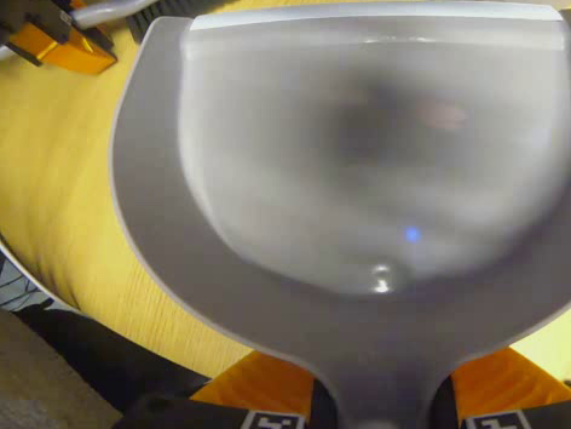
The distance from pixel (x=397, y=187) to the dustpan seen at (x=378, y=150) is 2 centimetres.
The distance from pixel (x=557, y=312) to pixel (x=249, y=160) is 13 centimetres.
The distance from pixel (x=551, y=212) to pixel (x=192, y=263) is 13 centimetres.
